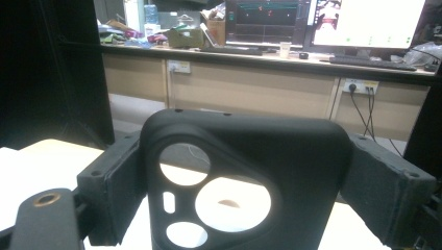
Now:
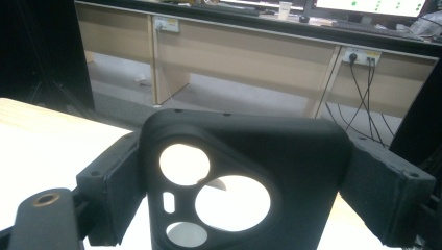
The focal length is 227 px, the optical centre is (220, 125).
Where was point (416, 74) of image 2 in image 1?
[413, 99]
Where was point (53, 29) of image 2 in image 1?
[82, 77]
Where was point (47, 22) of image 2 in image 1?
[77, 71]
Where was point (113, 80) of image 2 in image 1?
[129, 118]
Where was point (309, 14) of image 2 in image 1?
[307, 50]
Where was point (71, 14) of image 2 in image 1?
[98, 63]
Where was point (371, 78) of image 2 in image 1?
[372, 105]
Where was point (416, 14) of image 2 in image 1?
[407, 45]
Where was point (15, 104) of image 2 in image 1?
[62, 143]
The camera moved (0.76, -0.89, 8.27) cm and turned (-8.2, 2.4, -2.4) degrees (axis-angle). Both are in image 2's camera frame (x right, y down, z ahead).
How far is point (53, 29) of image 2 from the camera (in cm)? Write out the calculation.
Match in image 1: (82, 77)
Lens distortion: small
Without the rotation = (82, 77) rotated by (8.2, -2.4, 2.4) degrees = (65, 33)
Parallax in x = 65 - 53 = 12 px
Pixels from centre = 65 - 220 = -155 px
Depth = (focal length * move right - pixels from centre * move ahead) / parallax = (227 * 0.76 - (-155) * 8.27) / 12 = (172.52 - (-1281.85)) / 12 = 1454.37 / 12 = 121.2 cm
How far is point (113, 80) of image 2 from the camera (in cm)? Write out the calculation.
Match in image 1: (129, 118)
Lens distortion: small
Without the rotation = (129, 118) rotated by (8.2, -2.4, 2.4) degrees = (117, 81)
Parallax in x = 117 - 113 = 4 px, too small to triangulate
Depth by eye: about 216.6 cm
